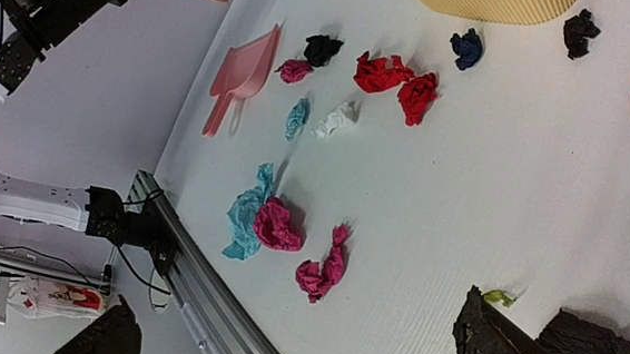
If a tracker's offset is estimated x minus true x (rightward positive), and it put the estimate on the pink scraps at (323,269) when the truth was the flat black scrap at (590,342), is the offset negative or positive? negative
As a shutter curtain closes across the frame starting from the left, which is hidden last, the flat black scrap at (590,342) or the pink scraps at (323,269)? the flat black scrap
